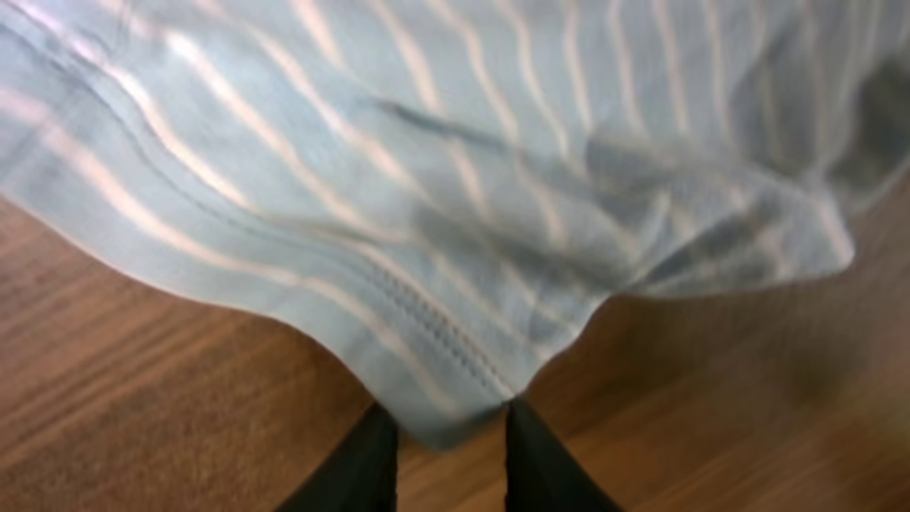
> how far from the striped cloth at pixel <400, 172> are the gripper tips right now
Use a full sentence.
The striped cloth at pixel <400, 172> lies roughly 2 in from the fingertips.
